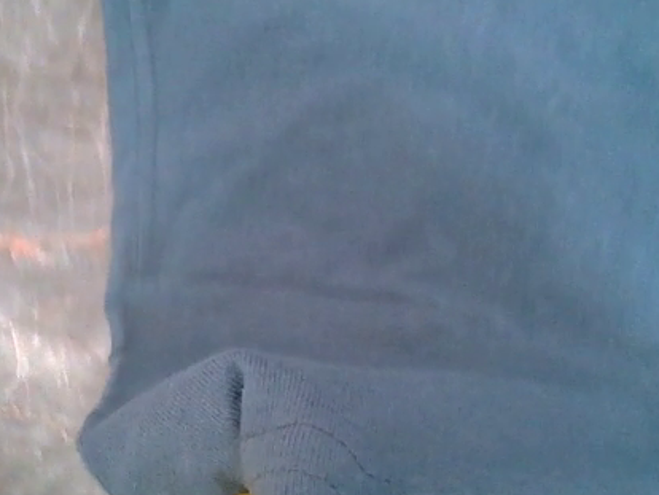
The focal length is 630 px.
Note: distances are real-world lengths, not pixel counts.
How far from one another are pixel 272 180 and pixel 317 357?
6.8 centimetres

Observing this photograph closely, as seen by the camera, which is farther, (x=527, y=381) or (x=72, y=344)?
(x=72, y=344)

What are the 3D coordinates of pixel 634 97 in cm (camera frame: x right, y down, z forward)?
(10.0, -4.9, 21.7)

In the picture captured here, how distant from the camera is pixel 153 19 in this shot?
24.4 centimetres

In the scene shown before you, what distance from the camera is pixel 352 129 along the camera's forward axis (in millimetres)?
231

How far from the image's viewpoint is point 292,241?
0.234 m

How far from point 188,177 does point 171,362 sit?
7.2 centimetres

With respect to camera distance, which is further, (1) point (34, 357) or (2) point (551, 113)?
(1) point (34, 357)

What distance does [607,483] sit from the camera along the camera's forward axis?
0.648ft

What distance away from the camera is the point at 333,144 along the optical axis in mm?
232

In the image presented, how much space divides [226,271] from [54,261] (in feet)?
0.246

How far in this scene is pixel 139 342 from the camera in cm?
24.1

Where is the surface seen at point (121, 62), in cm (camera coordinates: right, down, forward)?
(-8.3, -7.3, 24.6)

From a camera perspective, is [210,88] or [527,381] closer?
[527,381]

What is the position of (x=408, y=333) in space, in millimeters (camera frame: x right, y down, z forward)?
(28, 31, 224)

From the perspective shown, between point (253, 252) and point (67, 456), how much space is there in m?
0.118

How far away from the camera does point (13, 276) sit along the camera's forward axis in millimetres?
253

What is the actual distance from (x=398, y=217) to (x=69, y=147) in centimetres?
13.6

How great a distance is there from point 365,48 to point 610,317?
0.411 ft

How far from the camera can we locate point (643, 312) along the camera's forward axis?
0.695 ft

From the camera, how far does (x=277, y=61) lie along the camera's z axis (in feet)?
0.774
